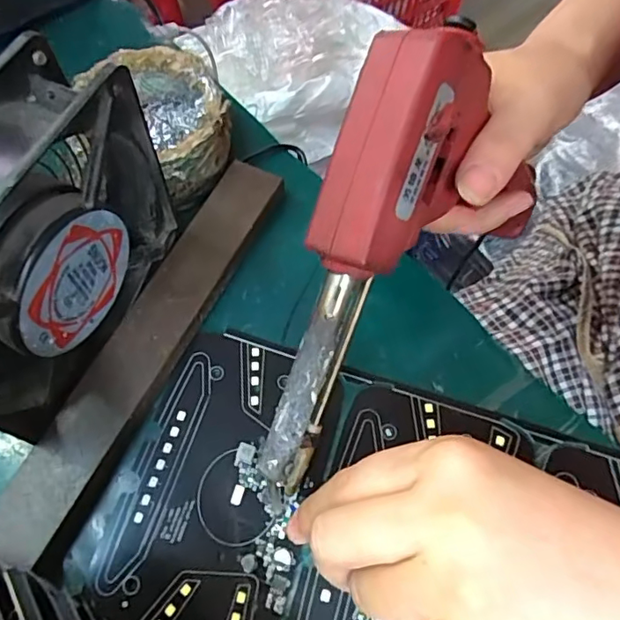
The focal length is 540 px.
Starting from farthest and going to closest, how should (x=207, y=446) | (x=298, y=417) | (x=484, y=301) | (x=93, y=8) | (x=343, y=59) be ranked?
1. (x=343, y=59)
2. (x=484, y=301)
3. (x=93, y=8)
4. (x=207, y=446)
5. (x=298, y=417)

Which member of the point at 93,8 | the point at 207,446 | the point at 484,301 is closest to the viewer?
the point at 207,446

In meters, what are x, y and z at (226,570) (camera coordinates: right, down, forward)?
(-0.034, 0.103, 0.215)

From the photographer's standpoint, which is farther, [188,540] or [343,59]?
[343,59]

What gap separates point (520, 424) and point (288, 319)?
0.11 m

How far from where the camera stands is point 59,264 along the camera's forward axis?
0.597 feet

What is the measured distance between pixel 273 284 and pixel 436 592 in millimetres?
154

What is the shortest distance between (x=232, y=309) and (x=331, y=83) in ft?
1.59

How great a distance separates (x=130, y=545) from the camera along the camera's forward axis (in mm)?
215

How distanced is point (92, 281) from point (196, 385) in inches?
2.70

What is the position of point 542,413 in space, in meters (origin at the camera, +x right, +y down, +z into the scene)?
(0.097, 0.044, 0.246)

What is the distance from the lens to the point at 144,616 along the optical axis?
20.5 centimetres

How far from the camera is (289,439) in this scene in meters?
0.20

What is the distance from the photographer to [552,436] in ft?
0.79

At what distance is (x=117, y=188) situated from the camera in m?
0.23

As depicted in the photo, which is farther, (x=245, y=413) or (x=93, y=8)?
(x=93, y=8)

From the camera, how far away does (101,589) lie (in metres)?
0.21

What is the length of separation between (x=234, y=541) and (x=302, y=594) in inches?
1.28

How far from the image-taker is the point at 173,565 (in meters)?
0.21

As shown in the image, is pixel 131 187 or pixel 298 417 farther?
pixel 131 187

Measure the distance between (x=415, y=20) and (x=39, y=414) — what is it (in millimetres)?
1319

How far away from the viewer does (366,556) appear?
6.68 inches

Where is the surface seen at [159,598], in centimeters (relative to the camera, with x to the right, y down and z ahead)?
(-5.9, 11.2, 20.8)
